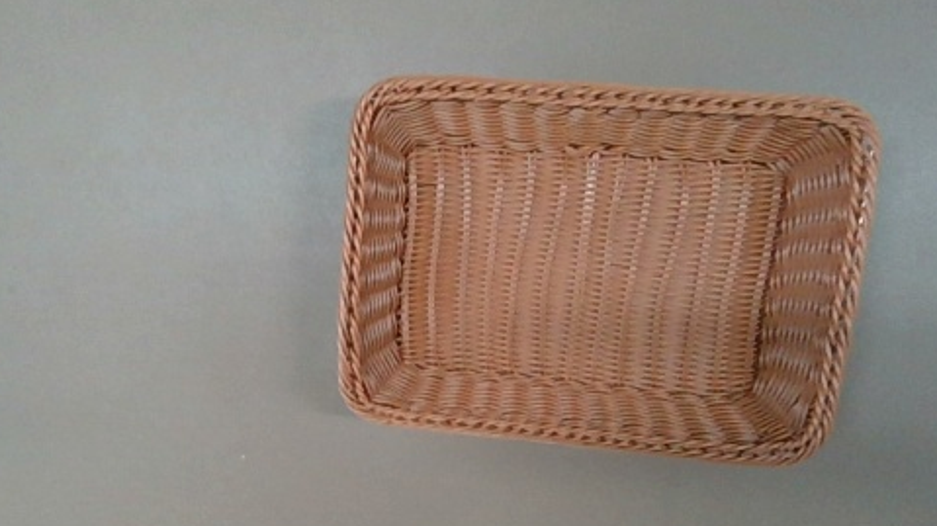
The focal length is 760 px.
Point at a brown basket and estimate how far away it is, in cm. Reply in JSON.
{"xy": [585, 264], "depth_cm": 57.5}
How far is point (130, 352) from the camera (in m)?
0.652
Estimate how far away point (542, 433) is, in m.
0.546
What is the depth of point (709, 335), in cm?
56.9
